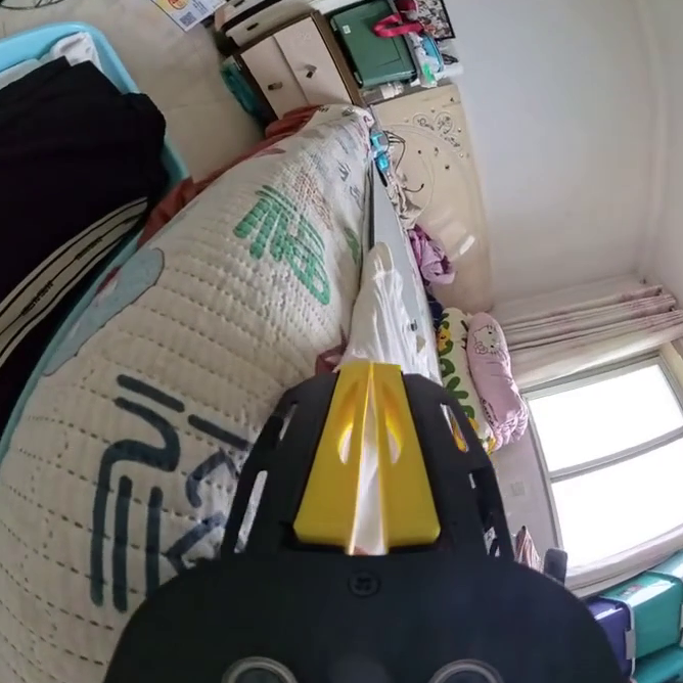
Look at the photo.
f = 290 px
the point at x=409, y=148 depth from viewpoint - 7.0 feet
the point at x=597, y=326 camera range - 8.0 feet
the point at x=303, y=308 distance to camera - 0.8 feet
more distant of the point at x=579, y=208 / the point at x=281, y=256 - the point at x=579, y=208
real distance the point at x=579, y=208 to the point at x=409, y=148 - 6.7 feet
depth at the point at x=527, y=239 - 9.1 feet
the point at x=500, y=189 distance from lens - 7.9 feet
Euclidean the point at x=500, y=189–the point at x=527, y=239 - 2.4 feet
